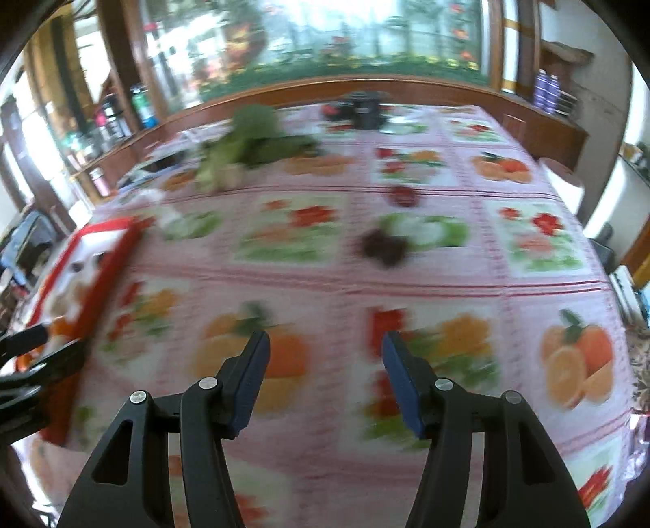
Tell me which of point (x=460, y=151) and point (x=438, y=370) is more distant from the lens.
Point (x=460, y=151).

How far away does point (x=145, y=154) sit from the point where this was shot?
1094 mm.

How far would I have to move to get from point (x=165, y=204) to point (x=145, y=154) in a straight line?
1302 mm.

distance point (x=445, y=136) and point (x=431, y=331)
315 mm.

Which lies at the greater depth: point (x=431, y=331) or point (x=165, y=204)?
Point (x=165, y=204).

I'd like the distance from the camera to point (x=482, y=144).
278 mm.

